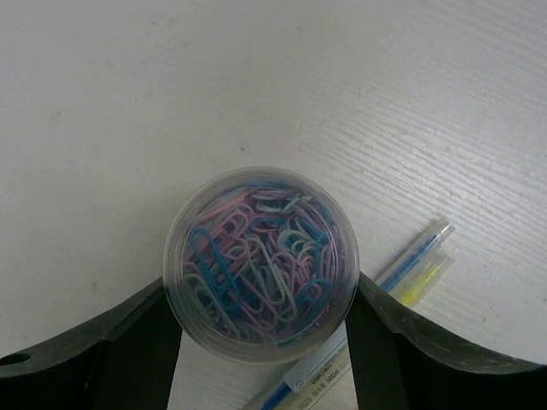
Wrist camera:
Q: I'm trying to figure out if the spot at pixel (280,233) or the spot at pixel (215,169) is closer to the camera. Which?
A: the spot at pixel (280,233)
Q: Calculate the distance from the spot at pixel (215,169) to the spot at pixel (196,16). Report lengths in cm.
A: 7 cm
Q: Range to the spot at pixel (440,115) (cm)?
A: 19 cm
